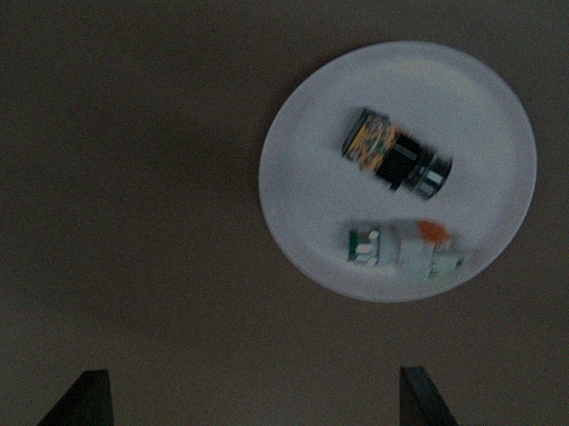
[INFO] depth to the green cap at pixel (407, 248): 13.2 in
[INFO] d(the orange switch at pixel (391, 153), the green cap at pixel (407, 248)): 2.8 in
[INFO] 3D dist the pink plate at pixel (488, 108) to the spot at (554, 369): 9.1 in
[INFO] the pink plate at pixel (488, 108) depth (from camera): 12.3 in
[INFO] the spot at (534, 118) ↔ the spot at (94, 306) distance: 14.2 in
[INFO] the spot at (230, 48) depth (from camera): 12.5 in
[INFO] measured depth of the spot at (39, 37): 12.7 in
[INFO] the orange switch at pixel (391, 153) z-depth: 12.0 in
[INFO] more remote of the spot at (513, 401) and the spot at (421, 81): the spot at (513, 401)
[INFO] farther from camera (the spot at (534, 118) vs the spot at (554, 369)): the spot at (554, 369)
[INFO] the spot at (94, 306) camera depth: 15.9 in
